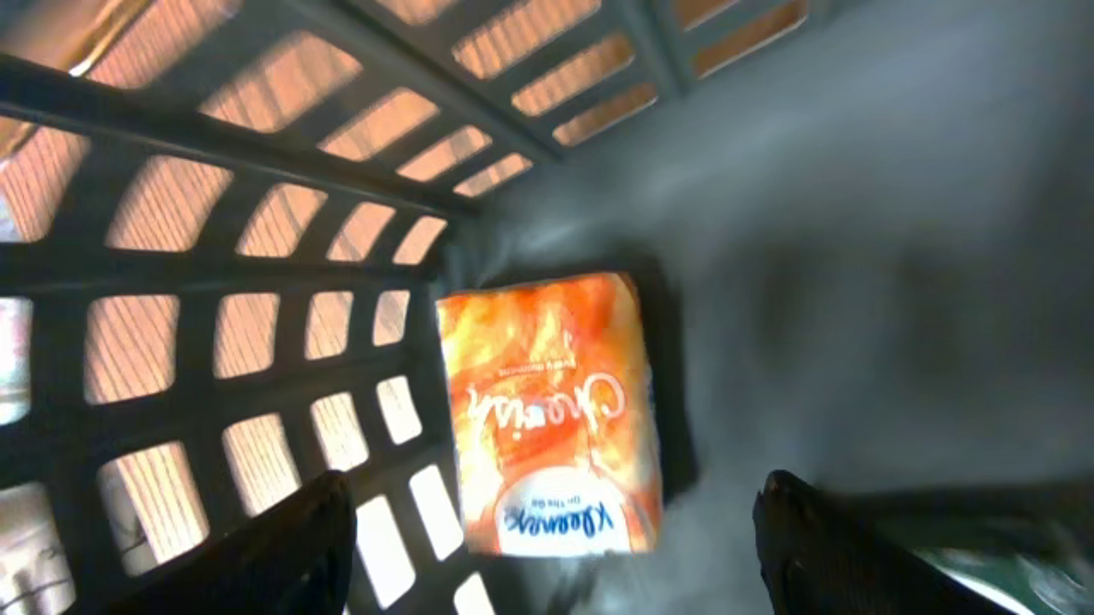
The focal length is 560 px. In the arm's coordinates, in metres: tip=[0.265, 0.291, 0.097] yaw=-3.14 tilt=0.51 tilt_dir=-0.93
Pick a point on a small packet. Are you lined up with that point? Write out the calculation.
Small packet: at (541, 340)
Going straight down, the gripper lands at: (608, 430)
Gap right in the picture ≈ -0.018 m
Gap up in the picture ≈ 0.023 m
Picture right, in the arm's axes = (cos(yaw), sin(yaw)) = (cos(-3.14), sin(-3.14)) = (-1.000, -0.002)
Picture up, in the arm's axes = (-sin(yaw), cos(yaw)) = (0.002, -1.000)
Move = gap right × picture right + gap up × picture up = -0.018 × (-1.000, -0.002) + 0.023 × (0.002, -1.000) = (0.018, -0.023) m
Target = tip + move = (0.265, 0.291) + (0.018, -0.023) = (0.283, 0.268) m
Distance to move = √(0.018² + (-0.023)²) = 0.029 m
Lined up (within 0.02 m)? 0.029 ≥ 0.02, so no
